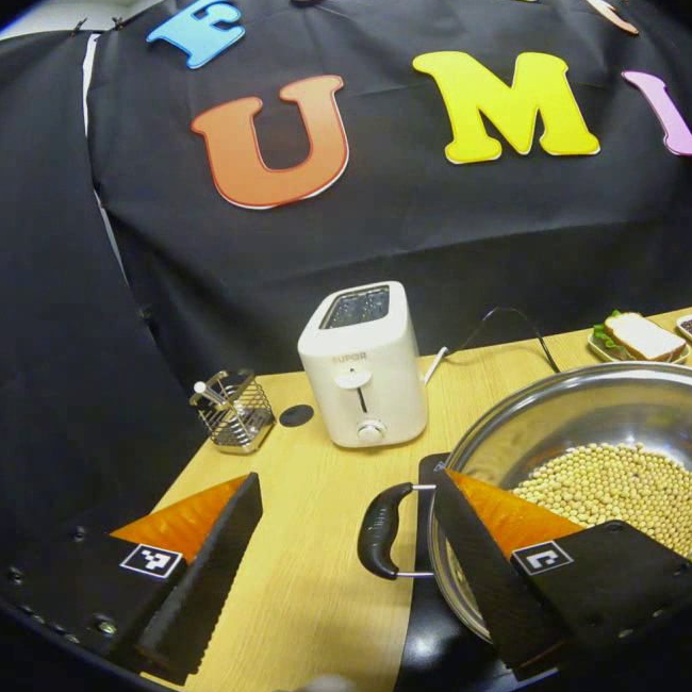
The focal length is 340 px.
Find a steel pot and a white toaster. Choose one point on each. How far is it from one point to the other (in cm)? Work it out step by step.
Steel pot: at (633, 415), depth: about 21.9 cm
White toaster: at (362, 366), depth: about 33.1 cm
Offset in the image plane: about 24.6 cm
Depth offset = 33.1 - 21.9 = 11.2 cm
Total distance = sqrt(offset in the image plane^2 + depth offset^2) = sqrt(24.6^2 + 11.2^2) = 27.0 cm
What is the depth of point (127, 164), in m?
0.516
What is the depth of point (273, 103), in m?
0.491
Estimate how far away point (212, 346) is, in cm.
68.4
